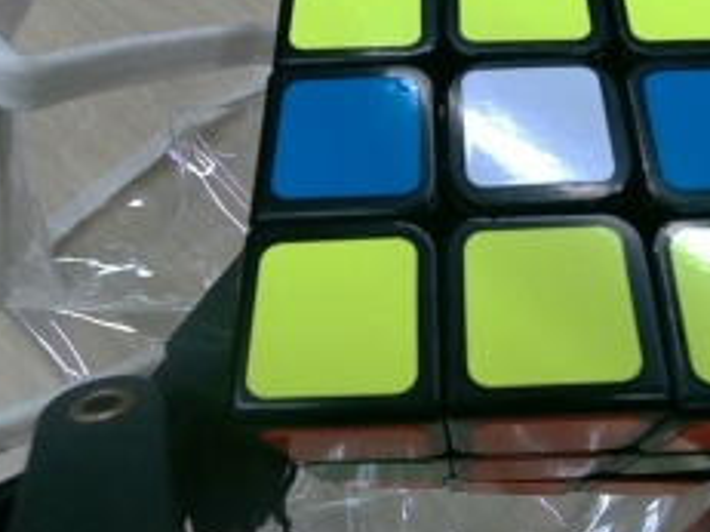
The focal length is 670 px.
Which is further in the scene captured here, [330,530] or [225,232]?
[225,232]

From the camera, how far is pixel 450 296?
0.067m

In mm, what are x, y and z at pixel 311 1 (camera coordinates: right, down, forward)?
(-5, -34, 84)

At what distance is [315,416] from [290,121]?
3.3 cm

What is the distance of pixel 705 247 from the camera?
0.065 meters

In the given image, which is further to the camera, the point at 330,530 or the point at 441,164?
the point at 330,530

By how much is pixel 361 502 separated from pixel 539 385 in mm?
207

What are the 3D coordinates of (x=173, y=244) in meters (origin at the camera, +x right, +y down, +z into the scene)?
(-0.076, -0.010, 0.300)

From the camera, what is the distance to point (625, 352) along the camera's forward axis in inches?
2.44

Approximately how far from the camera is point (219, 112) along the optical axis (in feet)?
1.073

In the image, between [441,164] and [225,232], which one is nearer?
[441,164]

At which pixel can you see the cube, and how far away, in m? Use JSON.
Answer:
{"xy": [548, 182], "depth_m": 0.070}

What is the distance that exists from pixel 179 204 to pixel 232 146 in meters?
0.037

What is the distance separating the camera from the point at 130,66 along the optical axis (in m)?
0.133

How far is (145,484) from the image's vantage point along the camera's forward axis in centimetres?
5.9

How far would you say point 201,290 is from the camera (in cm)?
29.1

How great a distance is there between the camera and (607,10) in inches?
3.09

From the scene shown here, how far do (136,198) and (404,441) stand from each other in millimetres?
264
